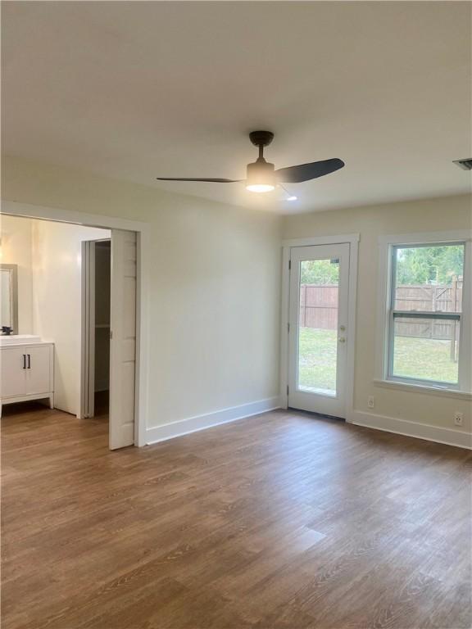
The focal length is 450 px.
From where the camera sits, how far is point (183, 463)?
383 centimetres

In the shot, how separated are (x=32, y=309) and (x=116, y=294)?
2374mm

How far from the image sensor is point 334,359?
5.27 metres

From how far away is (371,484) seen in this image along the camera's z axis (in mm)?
3465

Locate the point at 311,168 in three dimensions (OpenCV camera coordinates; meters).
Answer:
(0.44, -0.84, 2.56)

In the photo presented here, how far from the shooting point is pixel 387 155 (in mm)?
3158

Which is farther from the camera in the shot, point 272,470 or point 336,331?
point 336,331

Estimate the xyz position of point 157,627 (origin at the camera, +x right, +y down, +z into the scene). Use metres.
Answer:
(-0.34, 1.37, 1.95)

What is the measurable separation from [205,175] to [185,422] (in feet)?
8.09

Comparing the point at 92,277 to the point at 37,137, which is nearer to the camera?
the point at 37,137

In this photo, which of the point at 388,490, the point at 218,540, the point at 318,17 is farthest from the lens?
the point at 388,490

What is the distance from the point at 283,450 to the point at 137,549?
6.30 ft

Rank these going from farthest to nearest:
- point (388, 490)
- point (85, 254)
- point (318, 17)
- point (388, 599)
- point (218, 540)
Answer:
point (85, 254) → point (388, 490) → point (218, 540) → point (388, 599) → point (318, 17)

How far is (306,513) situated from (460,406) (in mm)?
2237

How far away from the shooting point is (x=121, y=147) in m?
3.08

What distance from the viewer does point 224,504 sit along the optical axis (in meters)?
3.09

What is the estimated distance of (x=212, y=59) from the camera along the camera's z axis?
1.91 meters

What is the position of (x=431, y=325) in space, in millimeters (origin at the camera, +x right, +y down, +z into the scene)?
(2007, 114, 4582)

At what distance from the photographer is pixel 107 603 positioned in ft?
6.89

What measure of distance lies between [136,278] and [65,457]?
5.63ft

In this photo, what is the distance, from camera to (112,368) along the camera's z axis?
413 cm

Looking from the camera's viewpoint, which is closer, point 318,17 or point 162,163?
point 318,17

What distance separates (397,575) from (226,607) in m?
0.93
